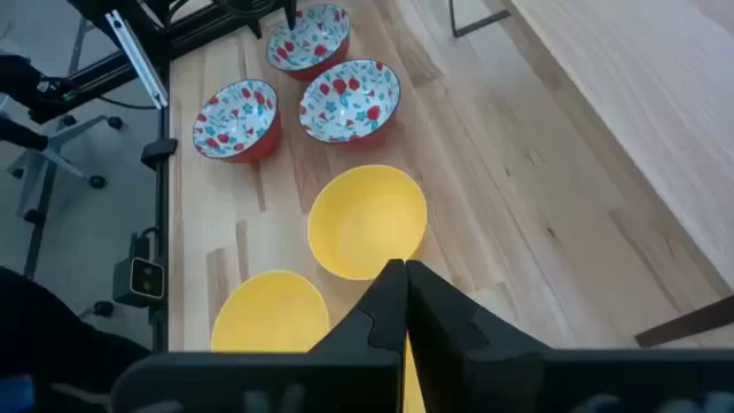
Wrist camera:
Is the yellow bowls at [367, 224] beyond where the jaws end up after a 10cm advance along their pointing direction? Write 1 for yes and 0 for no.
1
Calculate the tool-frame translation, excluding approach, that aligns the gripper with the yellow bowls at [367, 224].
left: 1.0cm / down: 10.1cm
